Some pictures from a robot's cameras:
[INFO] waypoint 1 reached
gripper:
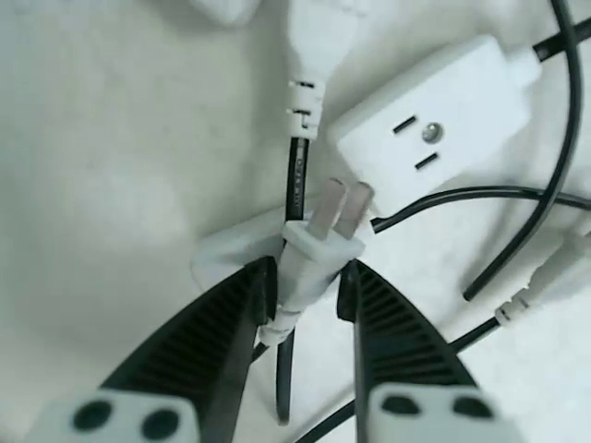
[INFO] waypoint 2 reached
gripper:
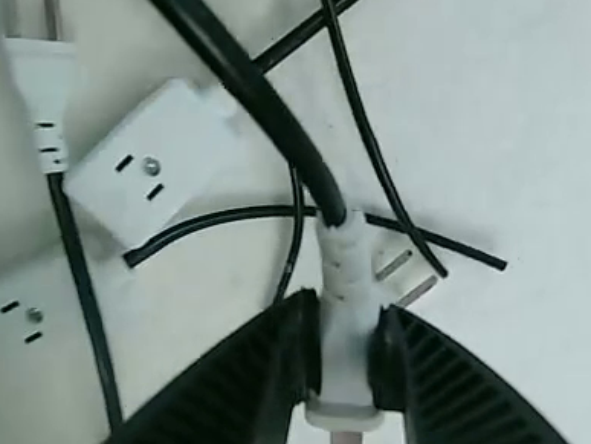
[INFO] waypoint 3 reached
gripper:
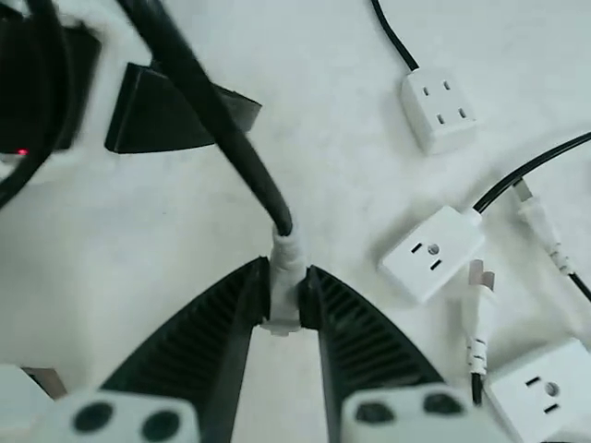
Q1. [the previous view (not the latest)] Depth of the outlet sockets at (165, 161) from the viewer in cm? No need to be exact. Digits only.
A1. 21

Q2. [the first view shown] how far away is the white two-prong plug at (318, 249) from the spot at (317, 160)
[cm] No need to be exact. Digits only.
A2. 3

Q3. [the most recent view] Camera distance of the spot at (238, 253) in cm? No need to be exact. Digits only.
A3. 23

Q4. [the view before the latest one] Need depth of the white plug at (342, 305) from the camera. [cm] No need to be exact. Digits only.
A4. 13

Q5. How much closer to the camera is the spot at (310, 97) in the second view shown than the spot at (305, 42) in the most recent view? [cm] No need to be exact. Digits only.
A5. 7

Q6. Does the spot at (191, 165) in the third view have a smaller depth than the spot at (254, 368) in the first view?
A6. No.

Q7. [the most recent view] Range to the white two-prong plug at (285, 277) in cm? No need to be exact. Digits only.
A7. 13

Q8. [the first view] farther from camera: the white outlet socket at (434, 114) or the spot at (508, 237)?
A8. spot at (508, 237)

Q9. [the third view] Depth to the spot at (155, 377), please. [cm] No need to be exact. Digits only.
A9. 8

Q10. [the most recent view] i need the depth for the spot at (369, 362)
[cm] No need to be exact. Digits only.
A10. 9

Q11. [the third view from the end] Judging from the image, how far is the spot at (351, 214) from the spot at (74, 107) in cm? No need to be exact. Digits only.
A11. 9

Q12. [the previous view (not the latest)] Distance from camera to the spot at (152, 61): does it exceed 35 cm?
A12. No.

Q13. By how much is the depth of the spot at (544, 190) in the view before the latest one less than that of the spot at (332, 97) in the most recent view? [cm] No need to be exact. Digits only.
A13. 4

